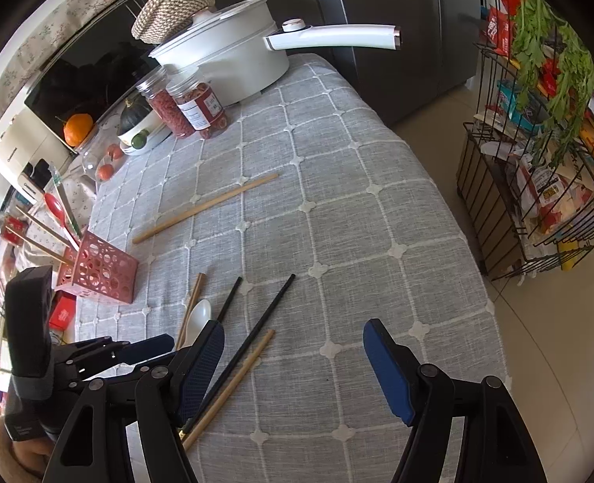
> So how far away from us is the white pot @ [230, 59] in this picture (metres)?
I'd say 0.290 metres.
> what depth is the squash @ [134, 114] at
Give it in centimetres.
The camera is 35.3 centimetres from the squash @ [134, 114].
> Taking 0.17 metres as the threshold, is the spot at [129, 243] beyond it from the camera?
Yes.
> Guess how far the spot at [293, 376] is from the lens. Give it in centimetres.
17.3 centimetres.
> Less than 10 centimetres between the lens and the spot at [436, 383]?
Yes.
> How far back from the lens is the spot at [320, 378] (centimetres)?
Roughly 16.6 centimetres from the viewpoint.
